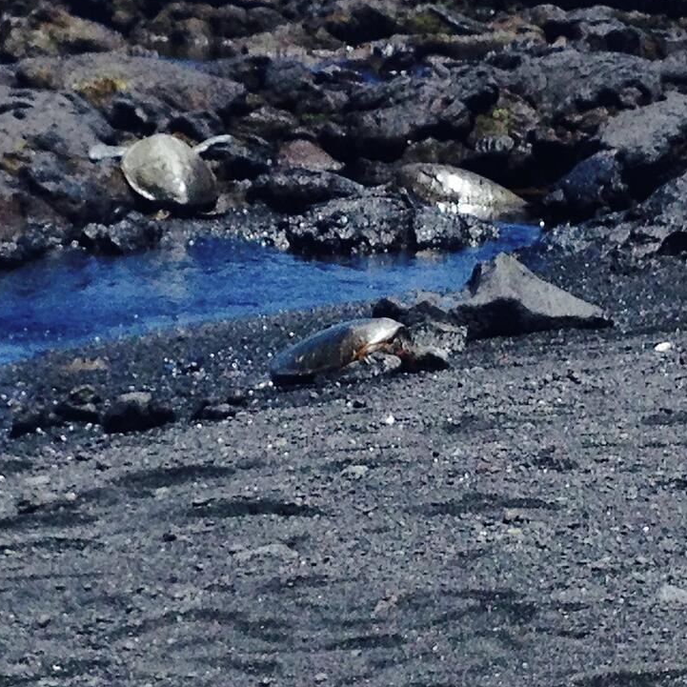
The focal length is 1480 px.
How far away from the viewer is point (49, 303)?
10220mm

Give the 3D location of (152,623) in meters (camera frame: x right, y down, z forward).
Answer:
(-0.65, 0.95, 5.04)

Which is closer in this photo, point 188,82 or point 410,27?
point 188,82

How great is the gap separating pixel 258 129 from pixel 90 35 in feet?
20.0

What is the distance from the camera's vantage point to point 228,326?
9.65 m

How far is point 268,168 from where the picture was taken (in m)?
12.9

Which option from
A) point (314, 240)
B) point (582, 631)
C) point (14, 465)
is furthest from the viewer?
point (314, 240)

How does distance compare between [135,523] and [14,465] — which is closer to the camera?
[135,523]

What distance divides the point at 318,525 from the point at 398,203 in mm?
6357

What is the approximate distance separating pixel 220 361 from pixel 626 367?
2.66m

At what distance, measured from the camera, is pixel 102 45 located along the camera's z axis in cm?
1921

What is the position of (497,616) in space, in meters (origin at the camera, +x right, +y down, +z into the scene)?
(0.51, 0.90, 4.88)

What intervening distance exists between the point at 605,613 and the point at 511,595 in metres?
0.34

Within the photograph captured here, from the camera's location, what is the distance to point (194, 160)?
12.3 meters

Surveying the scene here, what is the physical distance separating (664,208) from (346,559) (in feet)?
21.0

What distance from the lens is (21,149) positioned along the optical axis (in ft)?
39.6

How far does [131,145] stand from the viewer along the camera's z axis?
12.7 meters

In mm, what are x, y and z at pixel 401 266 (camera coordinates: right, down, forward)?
(443, -589, 11263)

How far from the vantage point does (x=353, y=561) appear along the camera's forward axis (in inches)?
211

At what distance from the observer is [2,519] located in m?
6.14

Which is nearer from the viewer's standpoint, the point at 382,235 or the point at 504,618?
the point at 504,618

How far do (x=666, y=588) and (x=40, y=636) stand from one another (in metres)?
2.12

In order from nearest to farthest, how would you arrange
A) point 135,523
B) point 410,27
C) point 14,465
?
1. point 135,523
2. point 14,465
3. point 410,27
